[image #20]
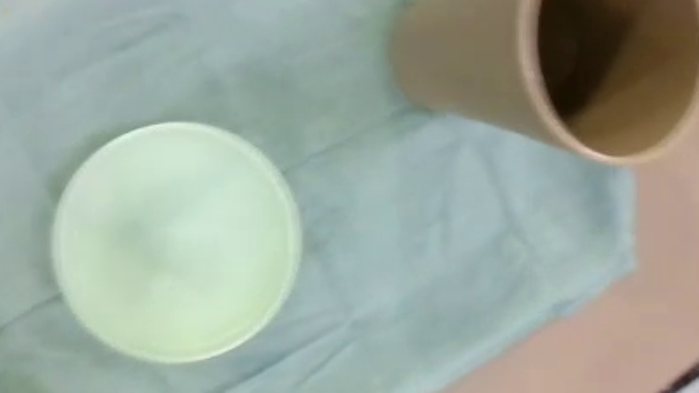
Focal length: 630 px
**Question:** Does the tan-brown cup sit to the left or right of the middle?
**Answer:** right

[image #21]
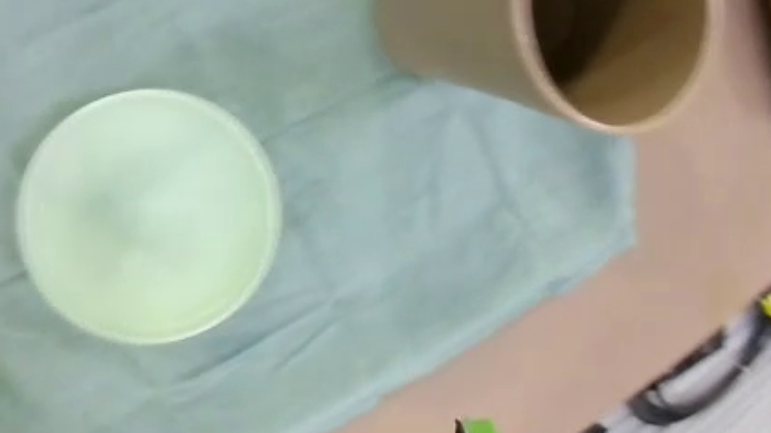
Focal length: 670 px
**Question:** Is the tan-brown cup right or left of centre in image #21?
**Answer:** right

